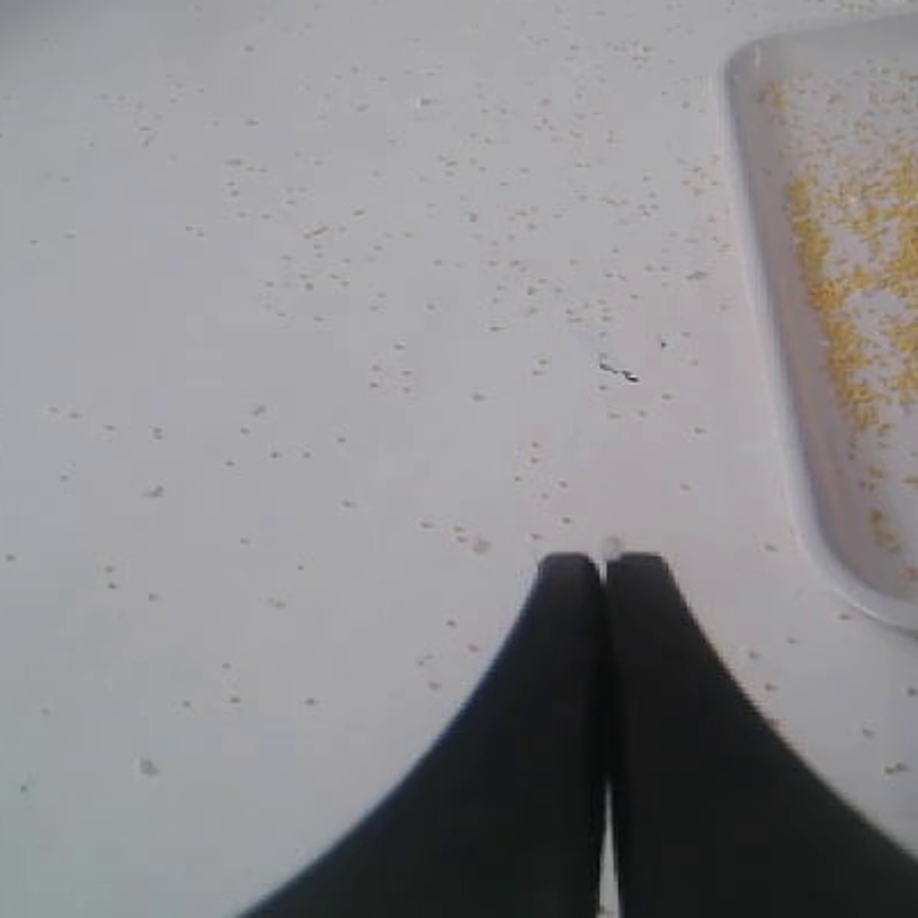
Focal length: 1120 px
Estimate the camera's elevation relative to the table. 235 millimetres
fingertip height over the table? 130 millimetres
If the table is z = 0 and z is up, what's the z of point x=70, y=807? 0 millimetres
